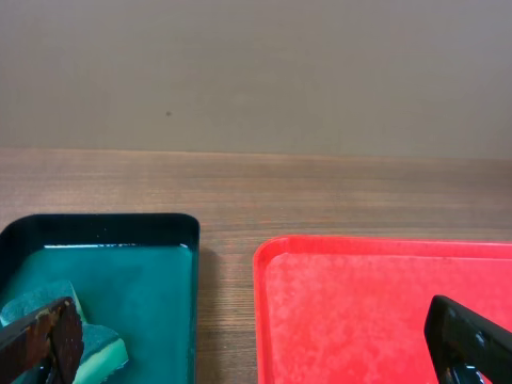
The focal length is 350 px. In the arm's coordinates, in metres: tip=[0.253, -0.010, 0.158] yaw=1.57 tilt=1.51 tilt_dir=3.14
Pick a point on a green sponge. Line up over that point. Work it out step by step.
Green sponge: pixel (32, 300)
Going straight down, the gripper lands: below the image
Offset right in the image ≈ -0.162 m
Offset up in the image ≈ 0.124 m
Image right, in the arm's axes = (cos(yaw), sin(yaw)) = (cos(1.57), sin(1.57)) = (0.001, 1.000)
Image up, in the arm's axes = (-sin(yaw), cos(yaw)) = (-1.000, 0.001)
Move = offset right · image right + offset up · image up = -0.162 · (0.001, 1.000) + 0.124 · (-1.000, 0.001) = (-0.124, -0.162) m
Goal = tip + move = (0.253, -0.010) + (-0.124, -0.162) = (0.129, -0.172) m
Length of the move = √((-0.124)² + (-0.162)²) = 0.204 m
Already lined up (within 0.02 m)? 0.204 ≥ 0.02, so no
